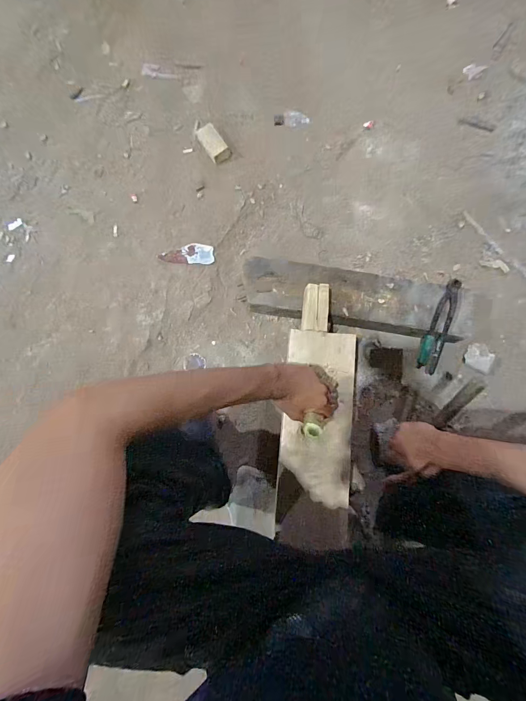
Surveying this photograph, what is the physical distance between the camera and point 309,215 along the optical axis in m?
0.822

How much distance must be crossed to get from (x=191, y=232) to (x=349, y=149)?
1.605 ft

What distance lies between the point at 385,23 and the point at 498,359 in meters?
1.053

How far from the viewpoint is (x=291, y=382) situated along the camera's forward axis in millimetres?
486

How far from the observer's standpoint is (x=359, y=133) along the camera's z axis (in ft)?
2.799

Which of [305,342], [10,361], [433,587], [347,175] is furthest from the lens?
[347,175]

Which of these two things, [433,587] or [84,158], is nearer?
[433,587]

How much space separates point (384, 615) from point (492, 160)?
107.0 cm

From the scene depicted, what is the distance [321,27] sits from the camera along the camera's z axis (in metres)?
0.926

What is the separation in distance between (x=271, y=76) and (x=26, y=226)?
800 mm

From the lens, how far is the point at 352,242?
813 millimetres

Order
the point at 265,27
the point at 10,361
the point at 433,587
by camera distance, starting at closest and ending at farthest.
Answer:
the point at 433,587 < the point at 10,361 < the point at 265,27

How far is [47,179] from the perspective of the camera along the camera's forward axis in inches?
33.22

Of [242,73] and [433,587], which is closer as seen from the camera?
[433,587]

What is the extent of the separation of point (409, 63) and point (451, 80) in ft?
0.432

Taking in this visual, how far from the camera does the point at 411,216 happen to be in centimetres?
81.2

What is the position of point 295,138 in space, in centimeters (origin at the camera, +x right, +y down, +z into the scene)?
(9.1, -58.5, 85.7)

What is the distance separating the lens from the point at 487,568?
1.307ft

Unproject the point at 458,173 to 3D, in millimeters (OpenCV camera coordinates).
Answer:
(530, -479, 842)

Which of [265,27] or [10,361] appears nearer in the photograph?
[10,361]

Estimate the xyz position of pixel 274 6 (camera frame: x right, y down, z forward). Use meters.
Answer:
(0.035, -1.019, 0.922)

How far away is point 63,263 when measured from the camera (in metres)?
0.809

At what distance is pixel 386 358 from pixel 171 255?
59.8cm
